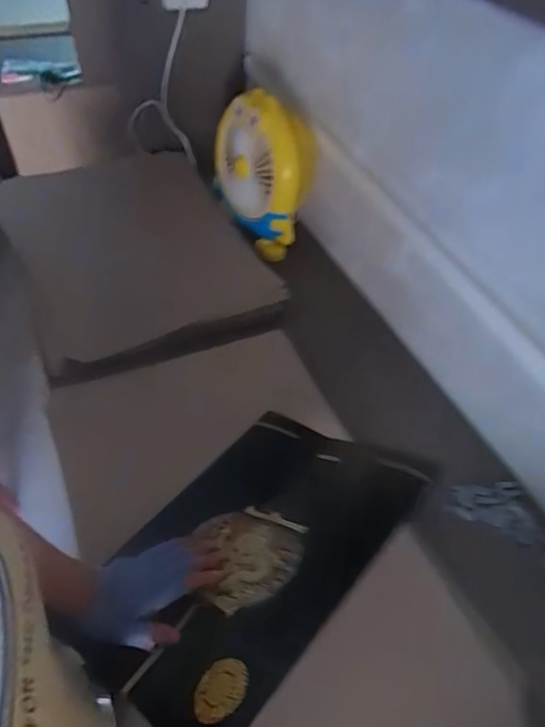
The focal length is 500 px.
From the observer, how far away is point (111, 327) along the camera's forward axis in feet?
5.213

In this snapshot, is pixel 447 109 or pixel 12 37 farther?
pixel 12 37

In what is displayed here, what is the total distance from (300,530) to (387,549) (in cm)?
14.3

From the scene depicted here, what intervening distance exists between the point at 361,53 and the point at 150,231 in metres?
0.678

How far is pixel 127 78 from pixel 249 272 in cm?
71.8

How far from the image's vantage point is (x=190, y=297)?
1462mm

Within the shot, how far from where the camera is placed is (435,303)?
825 millimetres

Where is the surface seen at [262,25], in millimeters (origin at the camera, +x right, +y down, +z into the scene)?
(-27, -772, 1210)

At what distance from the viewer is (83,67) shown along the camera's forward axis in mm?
1650

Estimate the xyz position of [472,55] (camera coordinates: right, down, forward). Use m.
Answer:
(0.251, -0.387, 0.673)

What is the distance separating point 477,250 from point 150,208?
0.906 m

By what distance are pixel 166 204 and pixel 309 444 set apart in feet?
2.942

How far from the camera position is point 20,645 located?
0.747 ft

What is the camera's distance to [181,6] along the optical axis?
1.115m

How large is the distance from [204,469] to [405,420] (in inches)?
13.60

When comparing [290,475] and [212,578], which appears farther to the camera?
[290,475]

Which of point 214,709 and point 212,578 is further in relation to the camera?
point 212,578

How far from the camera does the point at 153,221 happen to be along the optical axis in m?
1.366

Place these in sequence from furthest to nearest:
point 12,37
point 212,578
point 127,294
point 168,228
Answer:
1. point 12,37
2. point 127,294
3. point 168,228
4. point 212,578

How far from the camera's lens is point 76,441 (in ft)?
2.175

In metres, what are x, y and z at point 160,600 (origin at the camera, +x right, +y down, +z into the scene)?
(-0.115, 0.244, 0.489)

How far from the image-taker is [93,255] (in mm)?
1507

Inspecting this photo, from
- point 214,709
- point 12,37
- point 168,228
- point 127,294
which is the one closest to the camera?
point 214,709
